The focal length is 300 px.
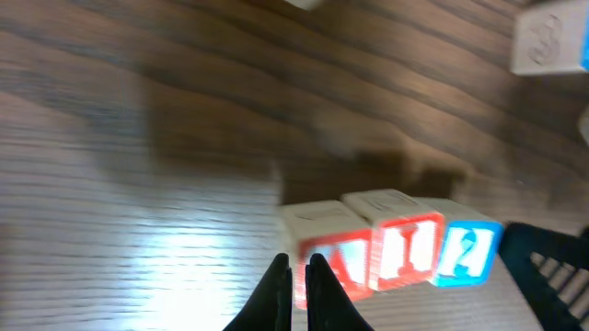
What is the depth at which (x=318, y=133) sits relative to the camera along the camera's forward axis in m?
0.125

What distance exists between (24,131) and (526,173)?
0.758 ft

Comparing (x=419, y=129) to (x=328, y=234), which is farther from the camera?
(x=419, y=129)

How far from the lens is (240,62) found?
0.359 ft

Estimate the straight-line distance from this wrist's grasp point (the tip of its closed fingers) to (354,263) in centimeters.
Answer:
2.6

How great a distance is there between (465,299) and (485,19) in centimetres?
15.5

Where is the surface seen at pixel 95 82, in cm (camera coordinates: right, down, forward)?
(-6.6, -2.7, 9.7)

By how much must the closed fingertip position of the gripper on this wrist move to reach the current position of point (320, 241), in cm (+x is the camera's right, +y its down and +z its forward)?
(0.9, -0.7, 0.9)

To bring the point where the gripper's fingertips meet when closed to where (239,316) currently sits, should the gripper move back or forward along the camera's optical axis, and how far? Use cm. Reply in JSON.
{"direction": "back", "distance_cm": 3.6}

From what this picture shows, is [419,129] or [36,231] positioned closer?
[36,231]

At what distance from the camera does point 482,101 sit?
0.147m

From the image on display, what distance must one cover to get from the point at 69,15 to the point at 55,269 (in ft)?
0.286

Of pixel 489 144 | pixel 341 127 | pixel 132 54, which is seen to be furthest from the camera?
pixel 489 144

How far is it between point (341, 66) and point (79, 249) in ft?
0.397

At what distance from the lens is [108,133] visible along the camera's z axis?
0.333ft

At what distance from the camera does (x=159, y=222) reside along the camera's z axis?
0.114 meters

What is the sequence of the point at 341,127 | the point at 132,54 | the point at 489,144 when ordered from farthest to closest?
the point at 489,144 → the point at 341,127 → the point at 132,54

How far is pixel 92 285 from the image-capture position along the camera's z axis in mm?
112

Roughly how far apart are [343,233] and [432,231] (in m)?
0.037

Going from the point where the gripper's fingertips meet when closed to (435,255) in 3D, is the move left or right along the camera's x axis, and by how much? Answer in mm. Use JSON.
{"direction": "right", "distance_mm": 57}

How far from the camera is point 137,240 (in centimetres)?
11.3

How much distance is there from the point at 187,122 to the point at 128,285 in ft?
0.224

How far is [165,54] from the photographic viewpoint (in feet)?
0.332

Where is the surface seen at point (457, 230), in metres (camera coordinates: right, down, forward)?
(0.065, 0.026, 0.120)

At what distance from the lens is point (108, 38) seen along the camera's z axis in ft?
0.312

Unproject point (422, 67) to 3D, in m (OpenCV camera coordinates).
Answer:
(0.056, -0.044, 0.132)

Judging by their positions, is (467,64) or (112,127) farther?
(467,64)
